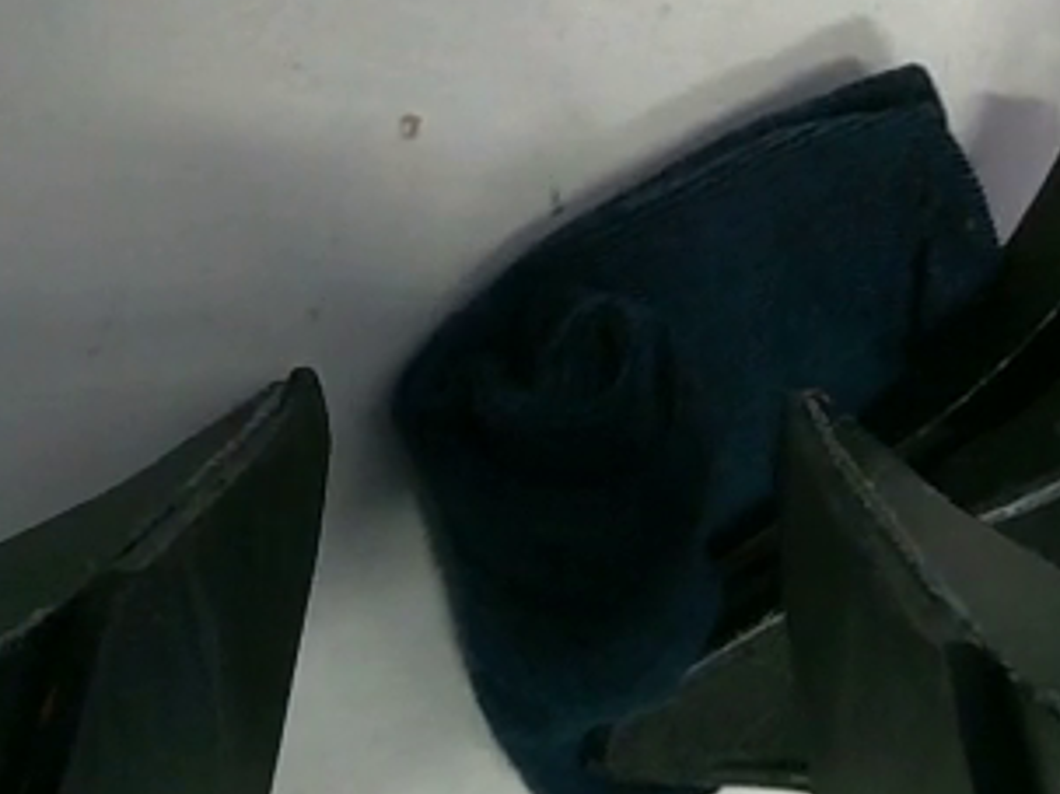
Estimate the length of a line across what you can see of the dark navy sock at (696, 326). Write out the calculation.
Actual size ≈ 9.5 cm
Opposite edges: (483, 709), (826, 95)
Size in the image = √((826 − 483)² + (709 − 95)²) = 703 px
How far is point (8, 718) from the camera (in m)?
0.072
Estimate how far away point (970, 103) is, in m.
0.232
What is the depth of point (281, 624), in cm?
13.1
